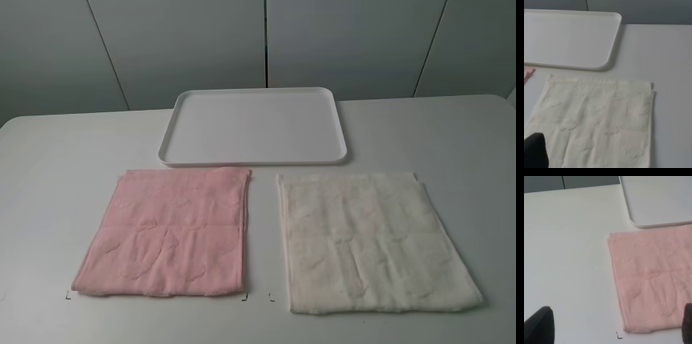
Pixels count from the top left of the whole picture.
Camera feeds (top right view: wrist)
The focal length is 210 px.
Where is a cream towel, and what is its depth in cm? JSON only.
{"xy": [596, 120], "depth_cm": 40.8}
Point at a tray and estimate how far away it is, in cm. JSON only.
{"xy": [561, 37], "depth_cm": 60.1}
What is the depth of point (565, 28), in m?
0.627
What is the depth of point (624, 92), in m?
0.450
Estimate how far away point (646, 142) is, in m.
0.369
